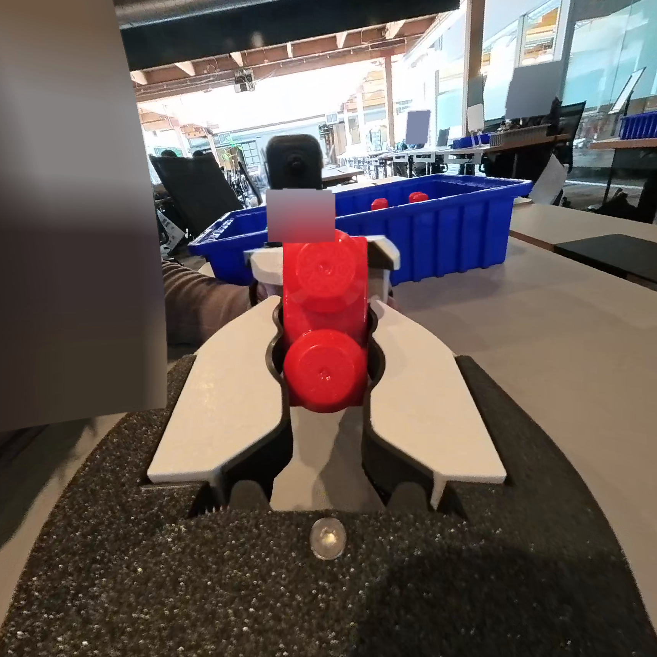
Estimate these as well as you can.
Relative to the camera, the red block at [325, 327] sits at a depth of 11 centimetres.
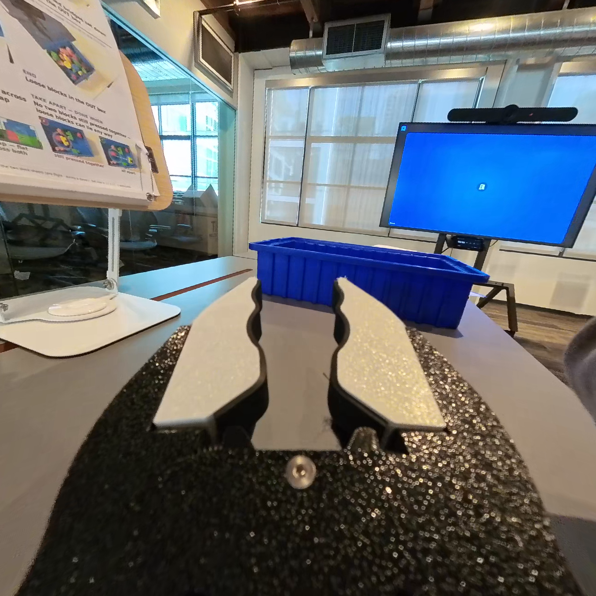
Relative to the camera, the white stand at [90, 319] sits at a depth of 33 centimetres.
